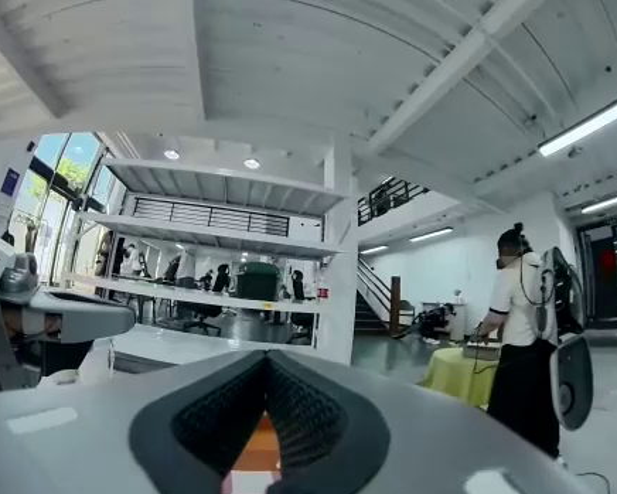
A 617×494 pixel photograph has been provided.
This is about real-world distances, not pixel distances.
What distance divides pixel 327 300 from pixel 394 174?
1.938 meters

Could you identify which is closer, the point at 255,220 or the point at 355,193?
the point at 355,193

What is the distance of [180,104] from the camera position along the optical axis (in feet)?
5.765

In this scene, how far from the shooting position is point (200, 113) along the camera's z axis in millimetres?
1701

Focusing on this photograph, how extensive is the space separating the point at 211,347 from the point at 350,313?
1022 mm

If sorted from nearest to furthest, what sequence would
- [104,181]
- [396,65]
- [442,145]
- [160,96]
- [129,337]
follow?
[129,337], [396,65], [160,96], [442,145], [104,181]

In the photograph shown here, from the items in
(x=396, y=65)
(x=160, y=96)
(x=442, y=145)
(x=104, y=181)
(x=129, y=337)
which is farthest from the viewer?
(x=104, y=181)

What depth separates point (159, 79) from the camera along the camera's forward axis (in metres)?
1.408

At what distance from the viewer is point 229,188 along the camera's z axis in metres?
1.566

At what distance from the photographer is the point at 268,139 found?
2046 mm

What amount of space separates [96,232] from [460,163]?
8761 mm

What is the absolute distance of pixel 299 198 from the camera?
67.48 inches

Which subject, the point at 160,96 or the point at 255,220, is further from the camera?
the point at 255,220

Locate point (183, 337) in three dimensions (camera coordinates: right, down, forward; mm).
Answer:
(-962, 726, 1418)

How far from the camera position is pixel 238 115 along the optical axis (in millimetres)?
1962

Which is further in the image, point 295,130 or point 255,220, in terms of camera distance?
point 255,220

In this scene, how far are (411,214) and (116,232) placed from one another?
4.693 m

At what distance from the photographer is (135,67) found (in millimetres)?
1192

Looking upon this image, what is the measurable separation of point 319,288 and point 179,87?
229.7cm

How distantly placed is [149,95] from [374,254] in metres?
6.071

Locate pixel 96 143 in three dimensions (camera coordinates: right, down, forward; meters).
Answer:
(-5.887, -3.049, 3.928)

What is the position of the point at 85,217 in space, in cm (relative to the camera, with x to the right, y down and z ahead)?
(-143.2, -20.1, 93.2)

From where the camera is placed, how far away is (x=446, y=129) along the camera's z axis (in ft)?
6.759
